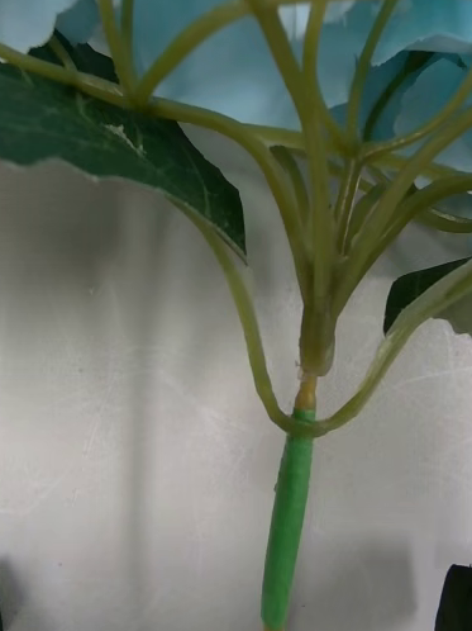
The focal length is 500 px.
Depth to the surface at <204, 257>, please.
0.100 m
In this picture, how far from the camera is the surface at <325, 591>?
0.109 m
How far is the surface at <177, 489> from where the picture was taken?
0.103 m
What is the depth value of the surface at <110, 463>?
0.101 m
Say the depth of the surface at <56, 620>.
0.102 m
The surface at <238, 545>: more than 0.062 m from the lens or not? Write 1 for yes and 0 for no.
1
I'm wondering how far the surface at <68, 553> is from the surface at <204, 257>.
0.068 m
